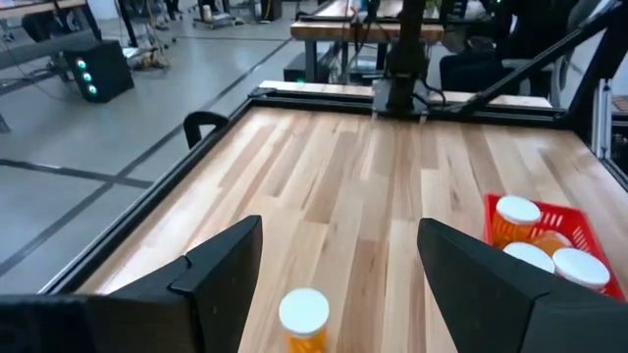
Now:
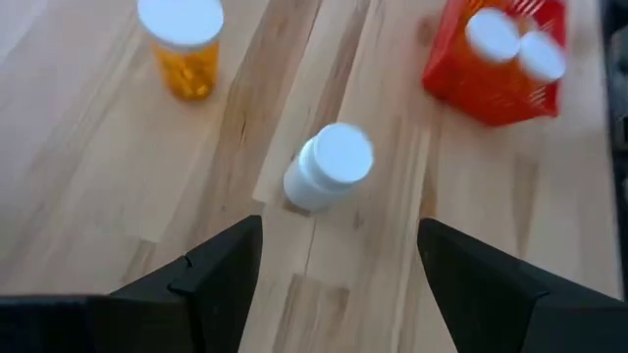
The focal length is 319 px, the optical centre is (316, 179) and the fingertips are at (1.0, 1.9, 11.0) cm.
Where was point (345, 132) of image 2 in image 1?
out of view
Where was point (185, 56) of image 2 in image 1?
[307, 338]
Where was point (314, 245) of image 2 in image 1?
out of view
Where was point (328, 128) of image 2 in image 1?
out of view
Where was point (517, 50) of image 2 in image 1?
[554, 268]
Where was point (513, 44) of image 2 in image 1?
[548, 263]
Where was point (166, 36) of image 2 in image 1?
[294, 329]
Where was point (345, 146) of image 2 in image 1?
out of view
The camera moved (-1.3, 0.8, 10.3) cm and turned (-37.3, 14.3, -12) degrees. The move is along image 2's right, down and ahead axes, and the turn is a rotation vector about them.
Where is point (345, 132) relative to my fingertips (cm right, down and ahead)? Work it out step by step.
Match in image 1: out of view, so can't triangulate
Depth ≈ 17.9 cm
Right of the camera = (x − centre x) × depth / focal length = (345 − 316) × 17.9 / 319 = 1.6 cm
Down from the camera = (y − centre y) × depth / focal length = (132 − 179) × 17.9 / 319 = -2.6 cm
From the fingertips = (right, down, depth) − fingertips = (1.6, -2.6, 17.9) − (1.0, 1.9, 11.0) = (0.6, -4.5, 6.9) cm
Would the fingertips close on that exact spot? no
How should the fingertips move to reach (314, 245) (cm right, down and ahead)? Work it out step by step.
Match in image 1: out of view, so can't triangulate
Depth ≈ 22.7 cm
Right of the camera = (x − centre x) × depth / focal length = (314 − 316) × 22.7 / 319 = -0.1 cm
Down from the camera = (y − centre y) × depth / focal length = (245 − 179) × 22.7 / 319 = 4.7 cm
From the fingertips = (right, down, depth) − fingertips = (-0.1, 4.7, 22.7) − (1.0, 1.9, 11.0) = (-1.1, 2.8, 11.7) cm
Would the fingertips close on that exact spot? no
